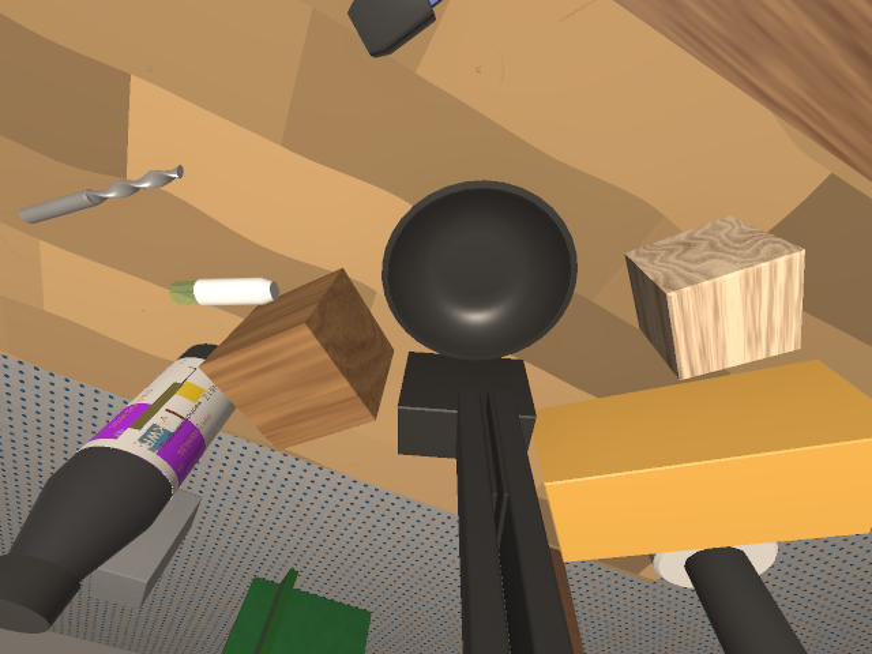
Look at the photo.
how much further forward from the fingertips to the plug @ column 225, row 292
(in cm) About 11.5 centimeters
how much further forward from the fingertips to the spot at pixel column 466, row 47
(in cm) About 12.5 centimeters
how much further forward from the fingertips to the block @ column 305, row 363
(in cm) About 6.7 centimeters
how much further forward from the fingertips to the bowl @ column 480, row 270
(in cm) About 11.9 centimeters
